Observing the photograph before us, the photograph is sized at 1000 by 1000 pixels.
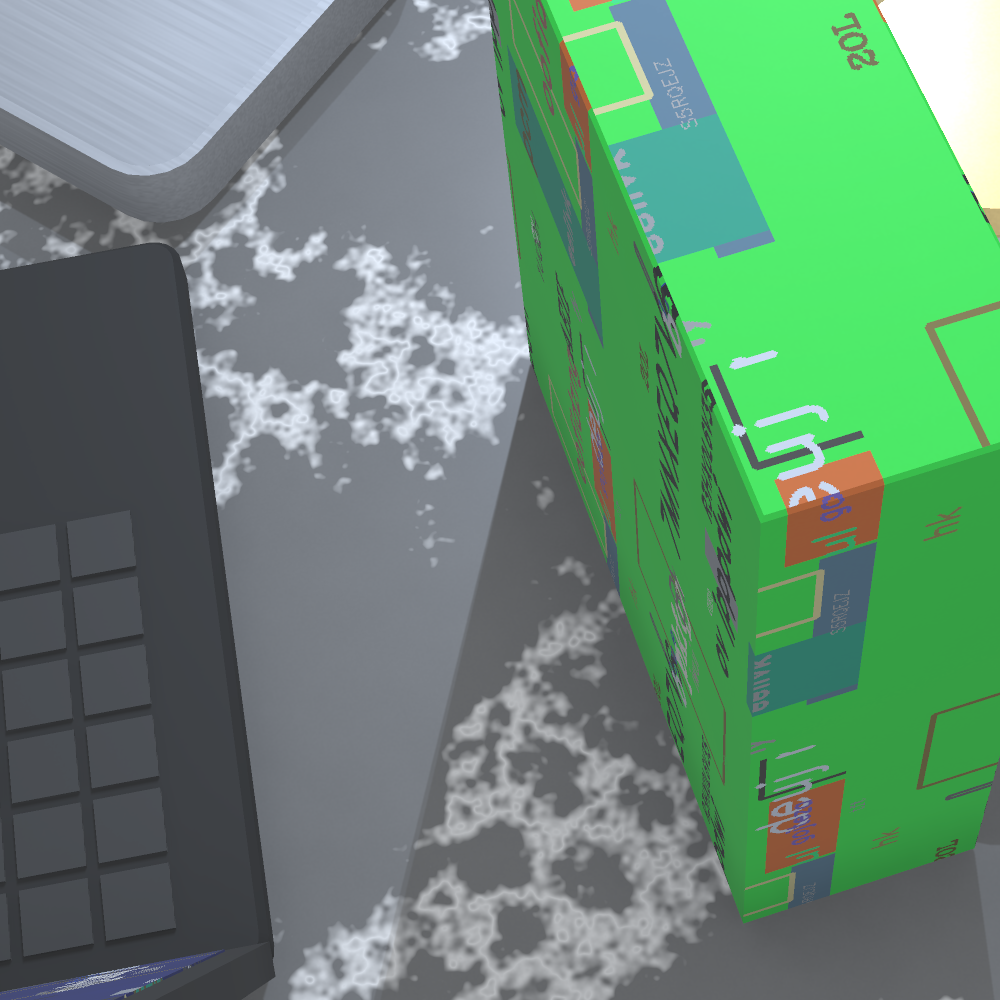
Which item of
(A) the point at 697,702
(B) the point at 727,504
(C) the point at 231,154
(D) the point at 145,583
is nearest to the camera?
(B) the point at 727,504

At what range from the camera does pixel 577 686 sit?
583 mm

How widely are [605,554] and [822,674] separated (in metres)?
0.16

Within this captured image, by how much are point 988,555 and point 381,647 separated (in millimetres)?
209

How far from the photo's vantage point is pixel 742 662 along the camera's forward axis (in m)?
0.44

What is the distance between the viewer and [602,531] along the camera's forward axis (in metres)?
0.59

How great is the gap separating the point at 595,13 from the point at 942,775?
18.0 cm

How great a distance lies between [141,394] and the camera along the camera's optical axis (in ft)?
2.03

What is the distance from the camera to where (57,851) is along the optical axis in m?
0.56

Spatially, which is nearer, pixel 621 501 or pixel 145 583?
pixel 621 501

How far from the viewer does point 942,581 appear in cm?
42.4

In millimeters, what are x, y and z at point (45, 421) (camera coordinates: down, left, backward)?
(-20, 117, -618)

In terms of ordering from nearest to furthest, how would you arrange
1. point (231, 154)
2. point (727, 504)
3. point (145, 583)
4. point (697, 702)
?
1. point (727, 504)
2. point (697, 702)
3. point (145, 583)
4. point (231, 154)

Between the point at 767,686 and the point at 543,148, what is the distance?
0.410 feet

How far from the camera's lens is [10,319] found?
634 mm

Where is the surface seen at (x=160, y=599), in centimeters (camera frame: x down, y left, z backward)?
(2.4, 8.3, -59.0)

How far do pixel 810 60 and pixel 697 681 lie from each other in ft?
0.46

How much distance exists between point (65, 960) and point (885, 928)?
187mm

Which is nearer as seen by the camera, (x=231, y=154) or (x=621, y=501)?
(x=621, y=501)

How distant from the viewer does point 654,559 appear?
0.51 metres

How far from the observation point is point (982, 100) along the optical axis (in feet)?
1.72

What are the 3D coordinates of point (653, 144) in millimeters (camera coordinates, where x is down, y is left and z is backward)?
(-62, -27, -421)

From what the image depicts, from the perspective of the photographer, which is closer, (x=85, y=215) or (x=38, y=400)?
(x=38, y=400)
